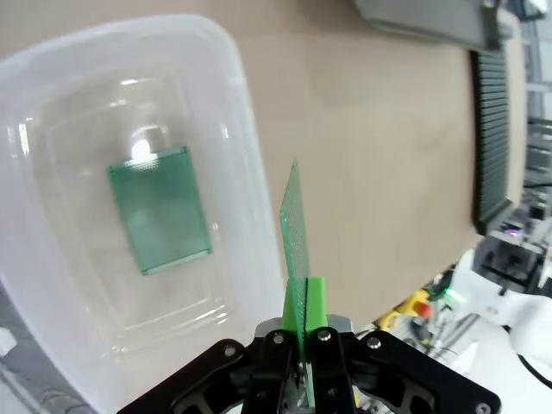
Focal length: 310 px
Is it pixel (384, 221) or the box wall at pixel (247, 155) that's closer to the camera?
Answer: the box wall at pixel (247, 155)
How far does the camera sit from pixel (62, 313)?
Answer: 27.6cm
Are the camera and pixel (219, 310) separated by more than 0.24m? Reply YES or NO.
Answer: YES
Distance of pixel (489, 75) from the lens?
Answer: 50.5cm
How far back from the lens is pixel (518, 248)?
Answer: 272.9cm
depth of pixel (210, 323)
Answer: 37.1cm
